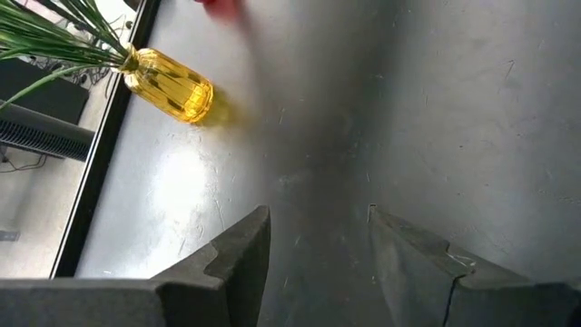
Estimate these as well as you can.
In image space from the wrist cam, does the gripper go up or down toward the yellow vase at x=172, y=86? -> up
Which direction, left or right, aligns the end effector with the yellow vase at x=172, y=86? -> left
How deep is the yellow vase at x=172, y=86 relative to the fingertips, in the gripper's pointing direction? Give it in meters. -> 0.246
